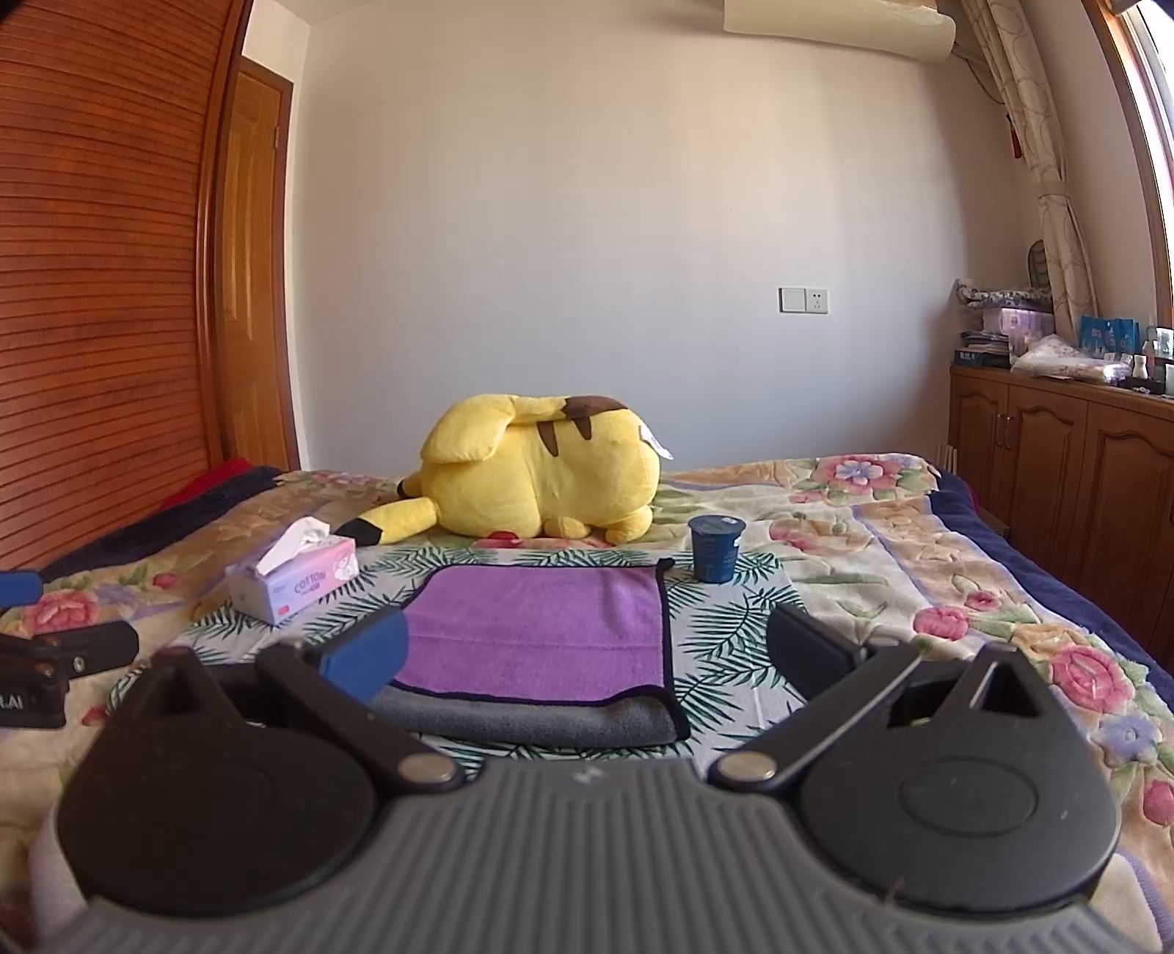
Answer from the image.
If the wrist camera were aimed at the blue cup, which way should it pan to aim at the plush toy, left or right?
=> left
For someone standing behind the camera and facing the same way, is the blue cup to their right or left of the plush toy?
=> right
